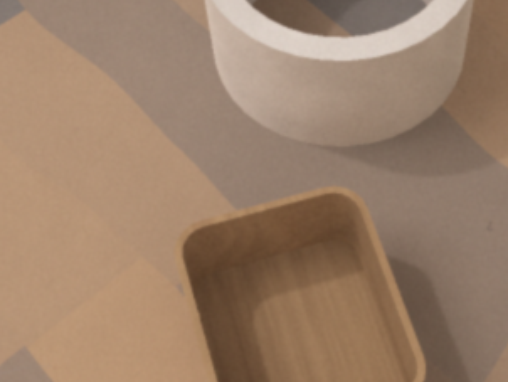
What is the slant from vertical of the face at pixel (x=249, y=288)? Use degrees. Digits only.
90

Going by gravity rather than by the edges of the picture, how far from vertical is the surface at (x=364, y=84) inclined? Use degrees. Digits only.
0

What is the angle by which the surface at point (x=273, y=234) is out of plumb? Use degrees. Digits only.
0

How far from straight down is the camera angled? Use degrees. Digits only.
32

